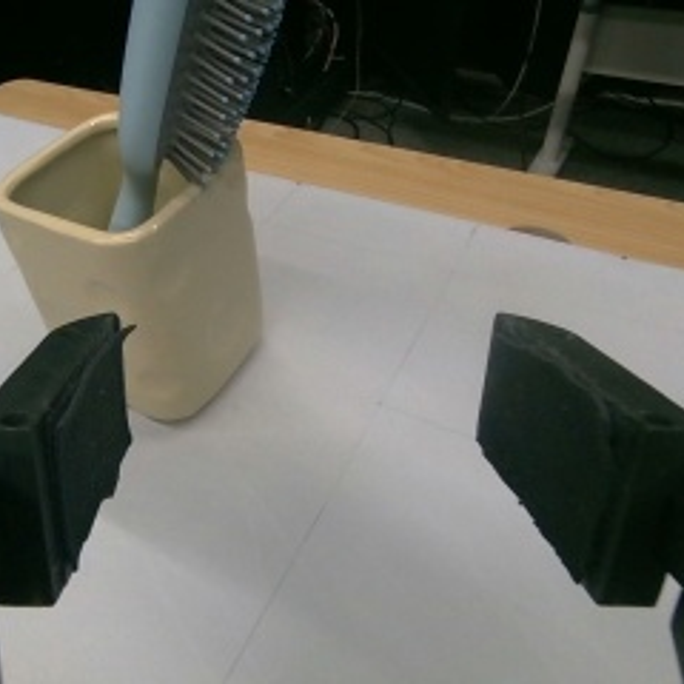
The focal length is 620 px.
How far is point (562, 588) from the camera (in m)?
0.22
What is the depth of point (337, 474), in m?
0.26
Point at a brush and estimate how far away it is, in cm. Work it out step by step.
Position in the image: (200, 41)
Opposite edges: (121, 105), (240, 120)
Size in the image = sqrt((240 - 121)^2 + (120 - 105)^2) = 120 px
True size ≈ 3.9 cm
Depth = focal length * true size / size in the image = 620 * 3.9 / 120 = 20.1 cm
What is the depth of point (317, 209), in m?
0.39
